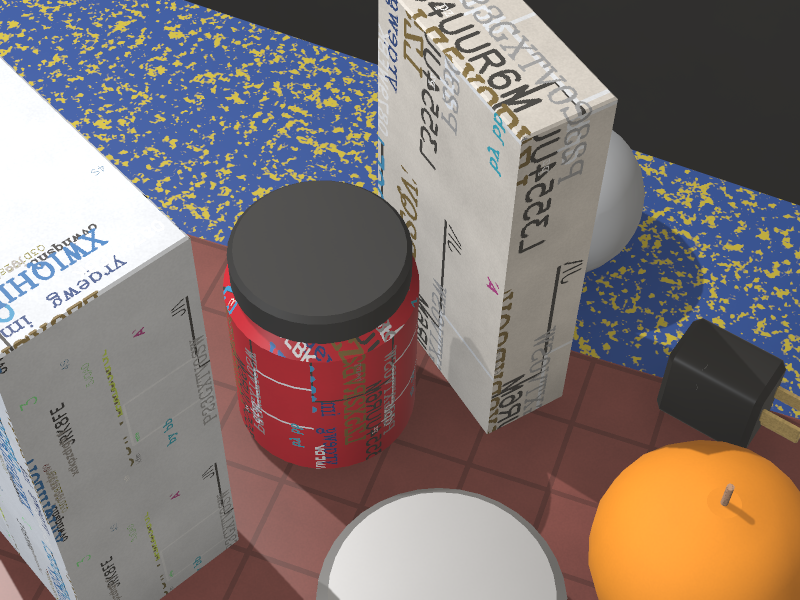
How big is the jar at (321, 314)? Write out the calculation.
Real span ≈ 11.1 cm
Edge pixels: (321, 180), (321, 468)
Span in pixels = 468 − 180 = 288 px
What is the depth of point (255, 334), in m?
0.494
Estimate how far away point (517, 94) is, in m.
0.441
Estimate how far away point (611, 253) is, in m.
0.582
